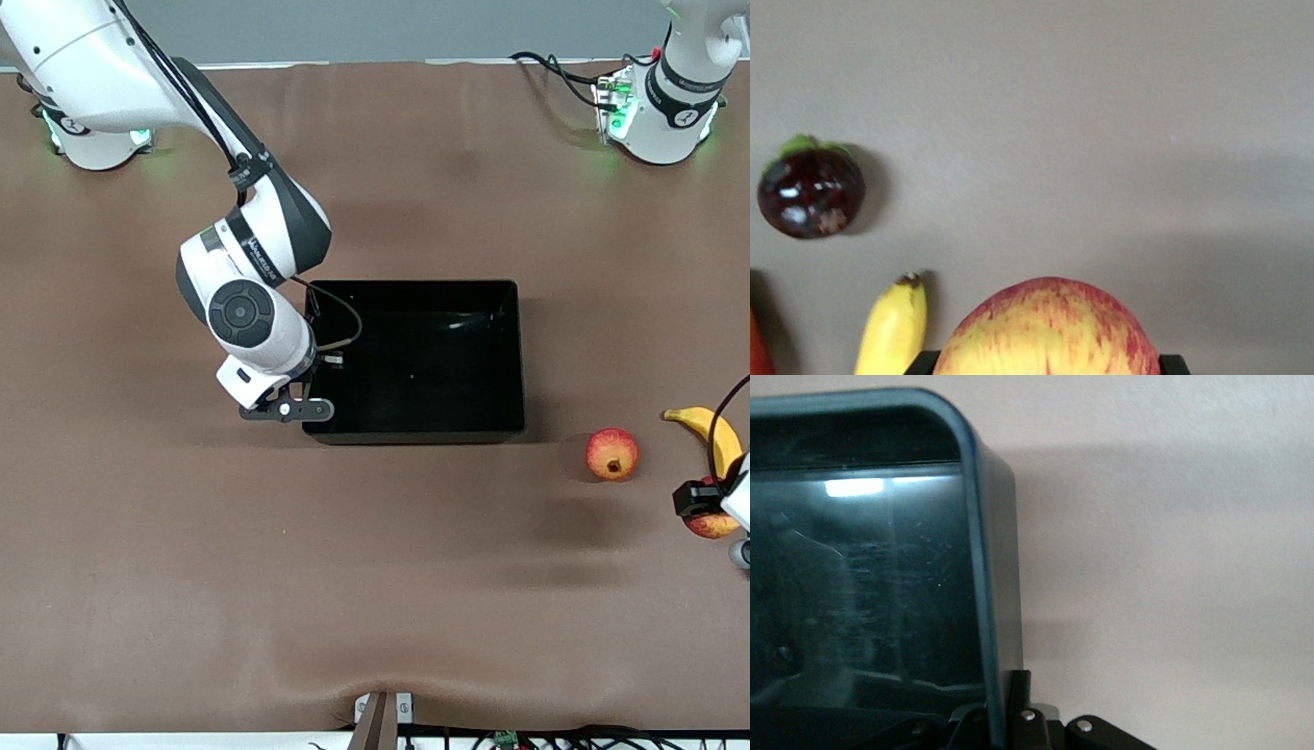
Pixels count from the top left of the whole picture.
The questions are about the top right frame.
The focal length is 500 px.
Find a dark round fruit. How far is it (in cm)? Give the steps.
Pixel: (810, 186)
Edges: (800, 239), (822, 144)
Apparent span = sqrt((822 - 800)**2 + (239 - 144)**2) = 98 px
Real span ~ 6.1 cm
Depth = focal length * real span / apparent span = 500 * 6.1 / 98 = 31.1 cm
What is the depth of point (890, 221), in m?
0.347
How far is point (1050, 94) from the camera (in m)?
0.340
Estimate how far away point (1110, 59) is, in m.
0.338
